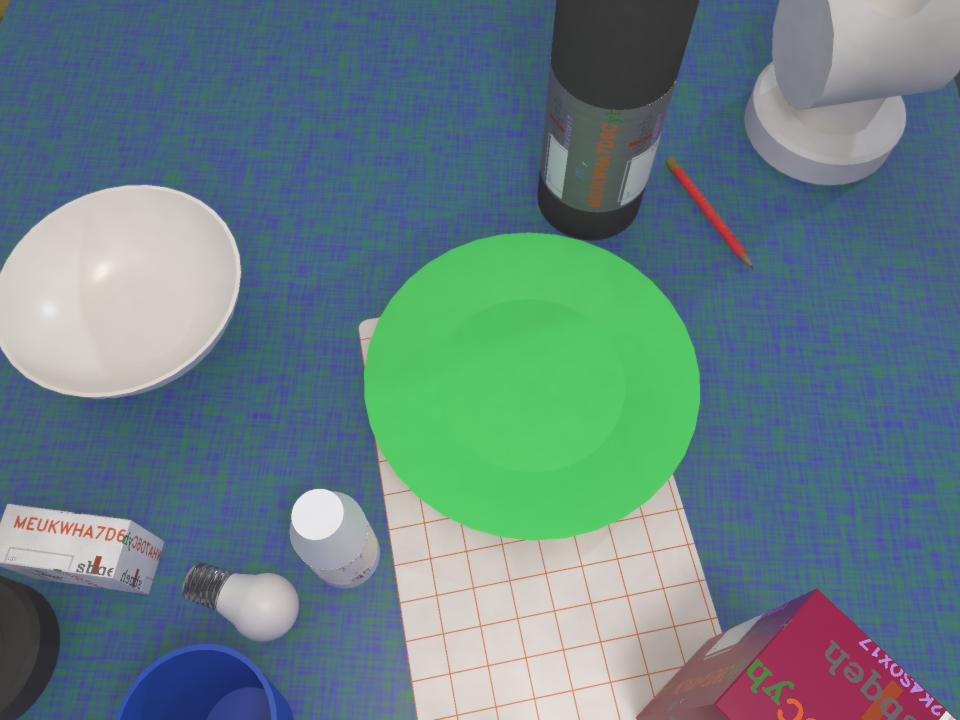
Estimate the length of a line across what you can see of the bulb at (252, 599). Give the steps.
True size ≈ 7.7 cm
Edges: (196, 563), (292, 624)
Size in the image = √((292 - 196)² + (624 - 563)²) = 114 px
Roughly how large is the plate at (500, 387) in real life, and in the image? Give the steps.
True size ≈ 24.7 cm
Edges: (364, 387), (699, 387)
Size in the image = 699 - 364 = 335 px
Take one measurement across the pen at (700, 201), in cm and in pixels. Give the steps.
True size ≈ 12.4 cm
Edges: (667, 159), (753, 269)
Size in the image = √((753 - 667)² + (269 - 159)²) = 140 px
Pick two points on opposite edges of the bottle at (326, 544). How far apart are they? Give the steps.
True size ≈ 4.4 cm
Edges: (307, 564), (361, 511)
Size in the image = √((361 - 307)² + (564 - 511)²) = 76 px
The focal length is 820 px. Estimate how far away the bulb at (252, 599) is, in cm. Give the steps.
Depth = focal length × true size / size in the image = 820 × 7.7 / 114 = 55.4 cm
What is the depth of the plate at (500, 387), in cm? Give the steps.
Depth = focal length × true size / size in the image = 820 × 24.7 / 335 = 60.5 cm
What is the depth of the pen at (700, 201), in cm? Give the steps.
Depth = focal length × true size / size in the image = 820 × 12.4 / 140 = 72.6 cm
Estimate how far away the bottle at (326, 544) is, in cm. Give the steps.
Depth = focal length × true size / size in the image = 820 × 4.4 / 76 = 47.5 cm
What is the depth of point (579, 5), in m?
0.484
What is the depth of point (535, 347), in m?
0.634
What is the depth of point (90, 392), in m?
0.582
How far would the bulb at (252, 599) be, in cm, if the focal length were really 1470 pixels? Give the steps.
Depth = focal length × true size / size in the image = 1470 × 7.7 / 114 = 99.3 cm
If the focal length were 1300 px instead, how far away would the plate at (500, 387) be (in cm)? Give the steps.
Depth = focal length × true size / size in the image = 1300 × 24.7 / 335 = 95.9 cm
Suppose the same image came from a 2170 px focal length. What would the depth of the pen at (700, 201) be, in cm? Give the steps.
Depth = focal length × true size / size in the image = 2170 × 12.4 / 140 = 192.2 cm
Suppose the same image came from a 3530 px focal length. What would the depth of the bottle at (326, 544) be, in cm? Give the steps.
Depth = focal length × true size / size in the image = 3530 × 4.4 / 76 = 204.4 cm
